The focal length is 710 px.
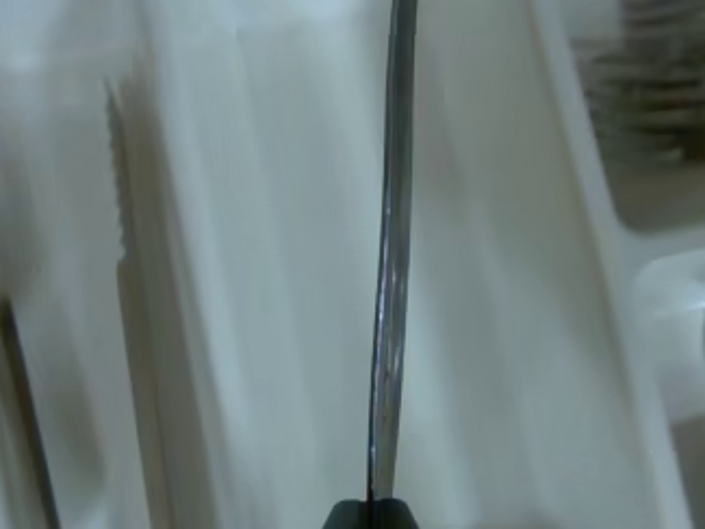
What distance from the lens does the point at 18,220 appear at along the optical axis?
0.624ft

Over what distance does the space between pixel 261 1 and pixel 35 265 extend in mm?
93

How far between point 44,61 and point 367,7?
0.090 m

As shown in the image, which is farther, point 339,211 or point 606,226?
point 339,211

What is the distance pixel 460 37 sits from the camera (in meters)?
0.186

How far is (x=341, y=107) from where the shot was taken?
0.658ft

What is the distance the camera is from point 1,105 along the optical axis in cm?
19.4

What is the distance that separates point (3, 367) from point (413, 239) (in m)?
0.113

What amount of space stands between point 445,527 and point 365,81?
0.409 ft

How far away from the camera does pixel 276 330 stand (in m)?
0.189

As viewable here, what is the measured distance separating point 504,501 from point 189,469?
0.272 ft

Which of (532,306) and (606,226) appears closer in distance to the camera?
(606,226)

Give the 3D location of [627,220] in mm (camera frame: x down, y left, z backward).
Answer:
(-12, -76, -193)

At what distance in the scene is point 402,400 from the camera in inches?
7.37

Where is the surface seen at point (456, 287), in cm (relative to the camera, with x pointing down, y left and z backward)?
(0.6, -2.9, -19.3)

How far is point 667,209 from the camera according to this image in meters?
0.194

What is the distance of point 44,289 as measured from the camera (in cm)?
18.8

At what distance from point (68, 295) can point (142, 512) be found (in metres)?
0.060

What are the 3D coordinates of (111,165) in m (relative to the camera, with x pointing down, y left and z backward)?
(-0.027, 0.065, -0.193)

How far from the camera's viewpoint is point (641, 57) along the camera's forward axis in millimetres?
199

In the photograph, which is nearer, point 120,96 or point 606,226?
point 606,226
